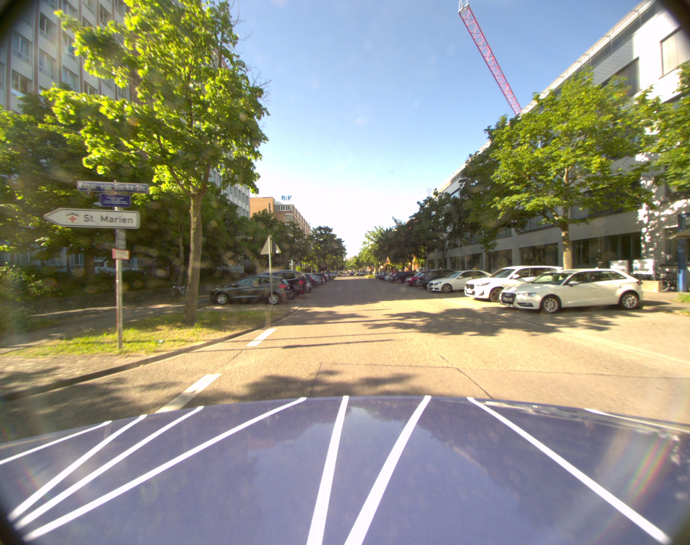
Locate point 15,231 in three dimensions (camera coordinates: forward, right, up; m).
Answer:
(11.05, -15.10, 1.98)

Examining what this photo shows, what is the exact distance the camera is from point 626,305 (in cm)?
803

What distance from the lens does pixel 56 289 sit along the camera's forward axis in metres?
11.9

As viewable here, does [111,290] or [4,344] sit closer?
[4,344]

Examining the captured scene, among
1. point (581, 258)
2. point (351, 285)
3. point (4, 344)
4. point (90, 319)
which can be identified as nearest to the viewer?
point (4, 344)

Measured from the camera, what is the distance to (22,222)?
963cm

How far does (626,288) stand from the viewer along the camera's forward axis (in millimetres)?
8015

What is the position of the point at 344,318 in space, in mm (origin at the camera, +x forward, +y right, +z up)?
(8693, -84, -1538)

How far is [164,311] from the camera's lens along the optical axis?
10363mm

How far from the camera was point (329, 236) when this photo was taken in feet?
167

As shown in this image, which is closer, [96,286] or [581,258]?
[96,286]

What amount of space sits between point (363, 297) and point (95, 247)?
1514cm

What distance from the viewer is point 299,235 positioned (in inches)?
1426

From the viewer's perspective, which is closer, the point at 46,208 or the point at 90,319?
the point at 90,319

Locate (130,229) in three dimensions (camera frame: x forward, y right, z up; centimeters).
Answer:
(462, -411, 87)

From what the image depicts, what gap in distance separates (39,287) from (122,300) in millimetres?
3038

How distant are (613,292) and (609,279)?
2.12ft

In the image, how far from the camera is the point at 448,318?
8.26 meters

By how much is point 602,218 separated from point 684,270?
5484 mm

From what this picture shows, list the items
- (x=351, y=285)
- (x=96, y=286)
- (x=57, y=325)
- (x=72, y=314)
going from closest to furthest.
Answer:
(x=57, y=325) → (x=72, y=314) → (x=96, y=286) → (x=351, y=285)

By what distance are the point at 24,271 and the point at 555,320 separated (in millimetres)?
21349

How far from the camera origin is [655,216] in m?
13.9

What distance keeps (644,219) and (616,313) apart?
38.8ft
